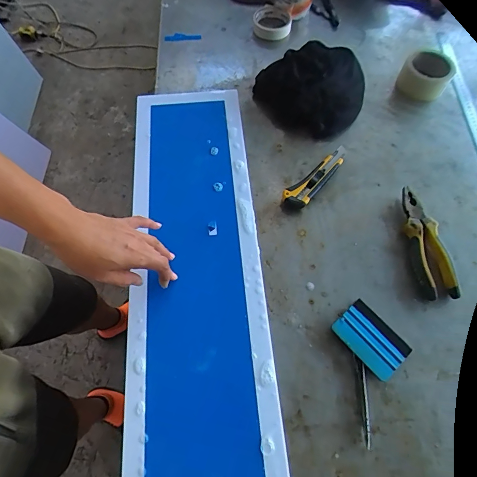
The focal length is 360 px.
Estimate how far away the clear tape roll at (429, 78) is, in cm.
71.3
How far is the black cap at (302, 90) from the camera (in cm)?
70.2
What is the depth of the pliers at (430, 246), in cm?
56.5
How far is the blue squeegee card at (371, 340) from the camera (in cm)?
50.3
